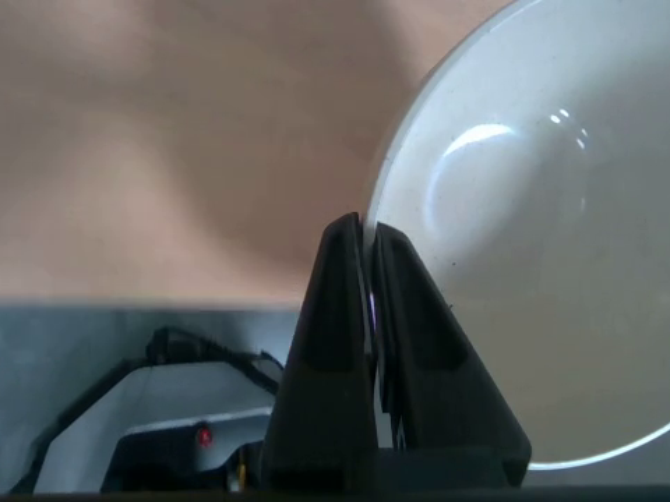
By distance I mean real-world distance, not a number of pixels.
- From the spot at (177, 165), how far is the spot at (619, 147)?
- 15.2 cm
- Report the depth value at the spot at (596, 265).
- 16.7 cm
- which one closer to camera, the spot at (98, 463) or the spot at (155, 117)?
- the spot at (155, 117)
- In this picture, how far from the camera is the spot at (619, 147)?
- 15.7 cm
